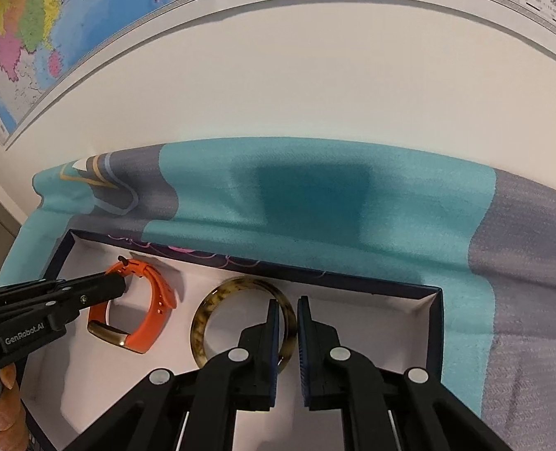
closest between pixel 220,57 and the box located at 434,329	the box located at 434,329
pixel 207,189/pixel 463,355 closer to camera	pixel 463,355
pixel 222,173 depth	18 centimeters
